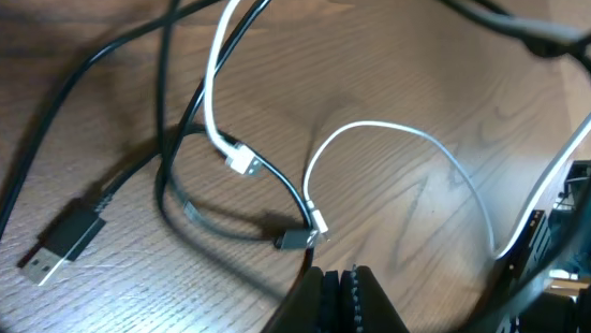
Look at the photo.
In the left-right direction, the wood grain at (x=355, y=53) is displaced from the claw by 1.3 cm right.
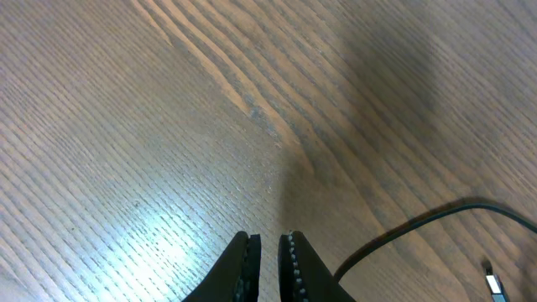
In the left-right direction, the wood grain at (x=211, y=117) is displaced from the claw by 4.0 cm left.
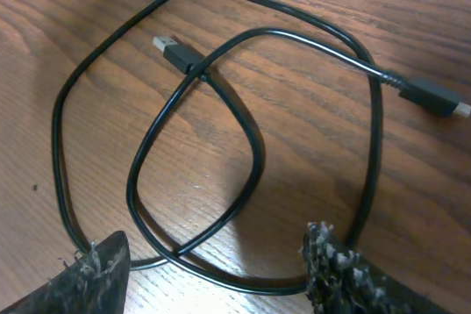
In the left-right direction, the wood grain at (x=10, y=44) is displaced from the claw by 16.5 cm left.
